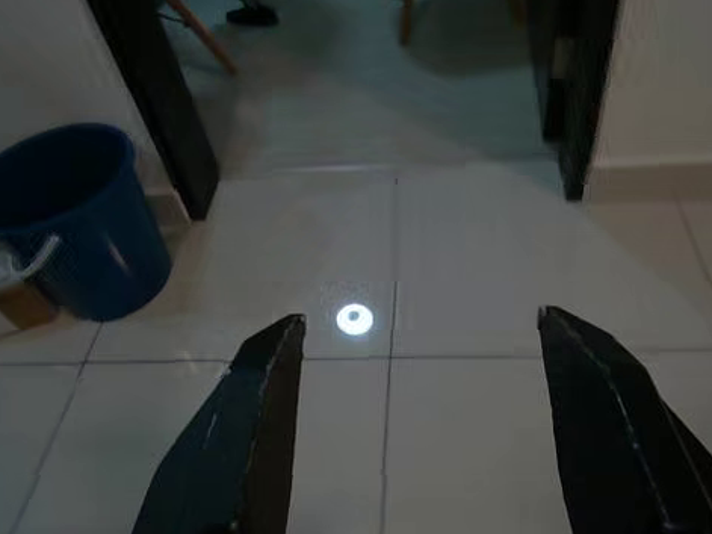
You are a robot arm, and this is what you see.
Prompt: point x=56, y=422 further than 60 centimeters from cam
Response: yep

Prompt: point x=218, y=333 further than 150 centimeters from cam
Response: nope

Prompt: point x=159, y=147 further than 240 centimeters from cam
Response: nope

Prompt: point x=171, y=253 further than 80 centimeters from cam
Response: yep

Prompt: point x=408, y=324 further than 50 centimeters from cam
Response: yep

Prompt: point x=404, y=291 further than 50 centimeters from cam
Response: yep

